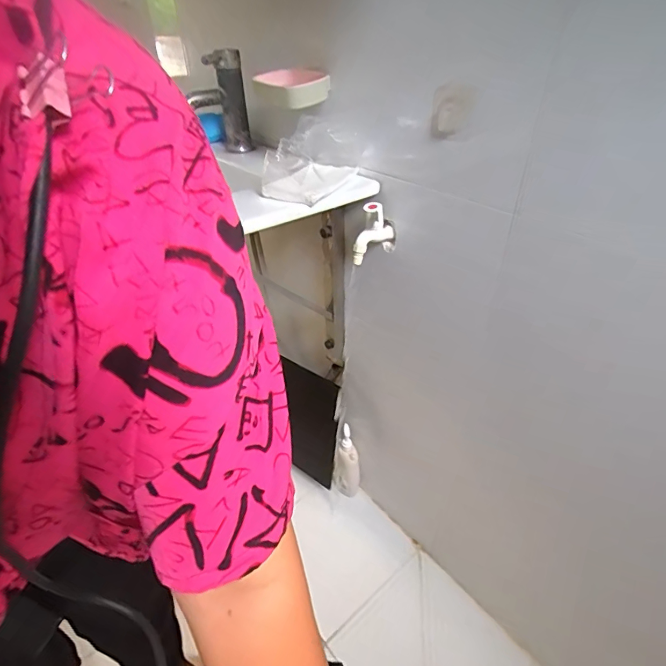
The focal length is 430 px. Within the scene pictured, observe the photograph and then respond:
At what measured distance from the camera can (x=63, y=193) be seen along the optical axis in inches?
6.00

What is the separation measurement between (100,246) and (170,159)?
0.140 ft

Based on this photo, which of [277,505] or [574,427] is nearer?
[277,505]

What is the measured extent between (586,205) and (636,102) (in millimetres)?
177

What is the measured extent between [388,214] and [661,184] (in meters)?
0.362

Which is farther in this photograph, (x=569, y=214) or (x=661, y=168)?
(x=569, y=214)

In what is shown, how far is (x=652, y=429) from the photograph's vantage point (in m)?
0.610

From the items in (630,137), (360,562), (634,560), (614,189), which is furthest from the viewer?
(360,562)

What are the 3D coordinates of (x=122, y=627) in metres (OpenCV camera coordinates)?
(-0.311, 0.435, 0.634)

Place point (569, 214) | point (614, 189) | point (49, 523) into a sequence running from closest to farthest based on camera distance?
point (49, 523), point (614, 189), point (569, 214)

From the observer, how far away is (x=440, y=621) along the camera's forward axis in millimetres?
898

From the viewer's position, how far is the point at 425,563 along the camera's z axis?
38.89 inches

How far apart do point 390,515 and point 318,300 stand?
0.582m

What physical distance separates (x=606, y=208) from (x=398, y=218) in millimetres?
291

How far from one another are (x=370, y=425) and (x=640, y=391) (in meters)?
0.560

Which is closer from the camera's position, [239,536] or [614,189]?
[239,536]

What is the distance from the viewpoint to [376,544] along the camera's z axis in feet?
3.372

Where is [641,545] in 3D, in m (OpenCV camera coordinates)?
(0.480, 0.331, 0.668)

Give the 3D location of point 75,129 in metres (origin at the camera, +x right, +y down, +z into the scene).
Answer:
(-0.088, -0.070, 0.147)

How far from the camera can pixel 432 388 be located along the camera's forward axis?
813mm

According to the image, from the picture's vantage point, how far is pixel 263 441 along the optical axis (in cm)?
24.8

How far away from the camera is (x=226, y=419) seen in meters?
0.215

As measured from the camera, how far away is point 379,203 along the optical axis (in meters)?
0.648
